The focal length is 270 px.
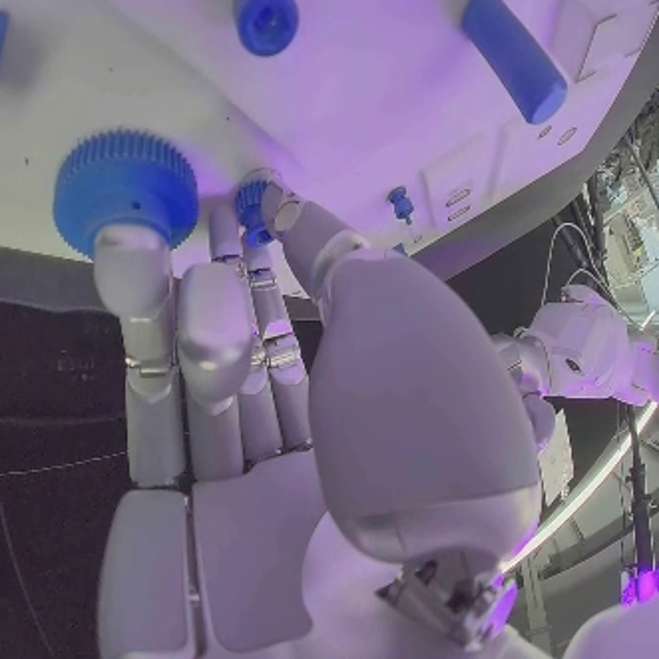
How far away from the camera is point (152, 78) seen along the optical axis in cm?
5.5

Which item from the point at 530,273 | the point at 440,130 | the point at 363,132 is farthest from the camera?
the point at 530,273

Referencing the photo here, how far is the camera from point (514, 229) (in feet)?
1.561

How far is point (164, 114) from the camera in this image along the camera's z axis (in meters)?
0.068

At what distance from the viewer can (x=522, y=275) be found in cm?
63.4

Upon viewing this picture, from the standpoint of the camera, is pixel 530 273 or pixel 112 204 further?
pixel 530 273

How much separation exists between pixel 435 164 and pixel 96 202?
0.184 metres

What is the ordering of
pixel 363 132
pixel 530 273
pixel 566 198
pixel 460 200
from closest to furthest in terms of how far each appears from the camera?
pixel 363 132, pixel 460 200, pixel 566 198, pixel 530 273

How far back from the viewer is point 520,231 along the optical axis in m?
0.527

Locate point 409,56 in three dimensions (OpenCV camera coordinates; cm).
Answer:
(2.7, -7.4, 6.9)

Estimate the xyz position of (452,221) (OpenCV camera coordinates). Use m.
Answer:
(0.130, -0.088, 0.253)

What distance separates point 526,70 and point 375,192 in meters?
0.122

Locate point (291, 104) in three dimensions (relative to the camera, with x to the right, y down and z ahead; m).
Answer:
(-0.013, -0.059, 0.075)

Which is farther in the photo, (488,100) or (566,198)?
(566,198)

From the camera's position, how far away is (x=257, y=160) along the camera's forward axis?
0.106 metres

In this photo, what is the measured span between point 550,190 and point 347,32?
44.8 centimetres

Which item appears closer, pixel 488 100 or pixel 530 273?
pixel 488 100

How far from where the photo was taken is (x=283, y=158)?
11.1 cm

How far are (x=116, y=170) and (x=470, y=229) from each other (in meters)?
0.390

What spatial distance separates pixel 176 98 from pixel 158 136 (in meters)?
0.015

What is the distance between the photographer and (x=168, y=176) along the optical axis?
82mm

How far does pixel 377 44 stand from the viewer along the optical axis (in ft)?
0.206

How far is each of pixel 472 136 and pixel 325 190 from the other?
0.102 metres
